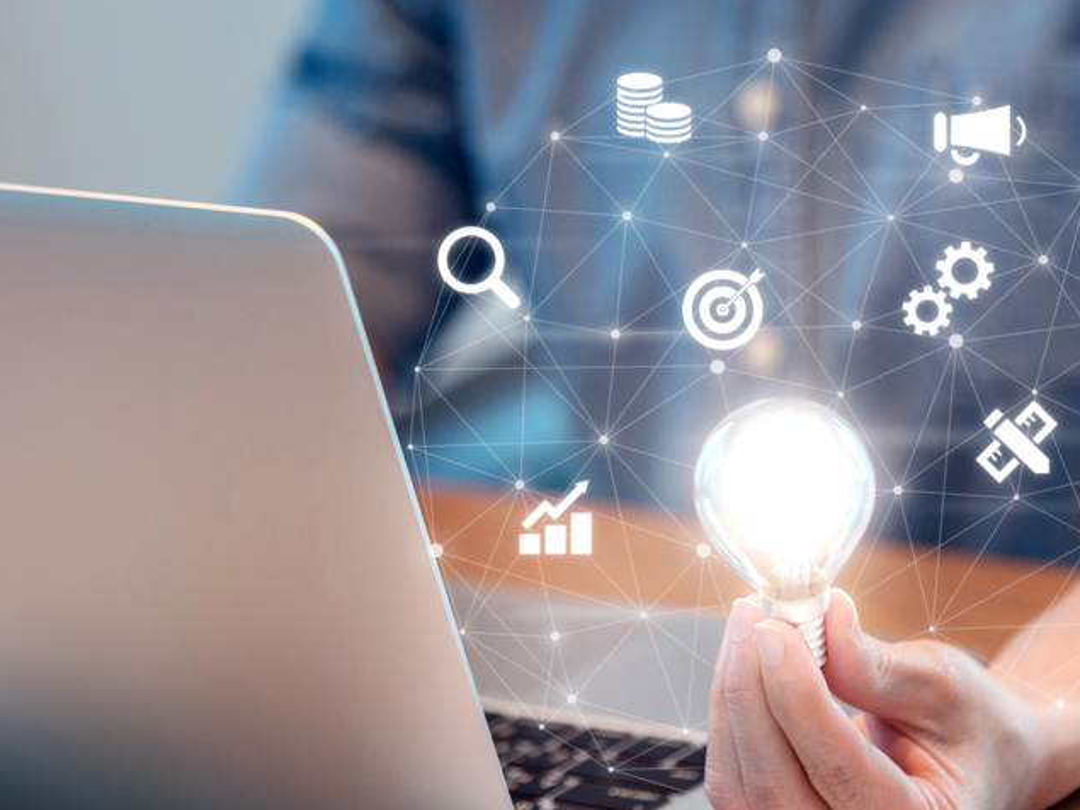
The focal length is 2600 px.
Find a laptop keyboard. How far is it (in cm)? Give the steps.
Pixel: (587, 781)
Edge pixels: (511, 787), (701, 773)
Apparent size = sqrt((701 - 511)^2 + (787 - 773)^2) = 191 px
Physical size: about 6.5 cm
Distance from the camera = focal length * physical size / apparent size = 2600 * 6.5 / 191 = 88.5 cm
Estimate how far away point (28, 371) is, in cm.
77.3
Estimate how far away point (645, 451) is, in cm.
83.8
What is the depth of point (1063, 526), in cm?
86.8
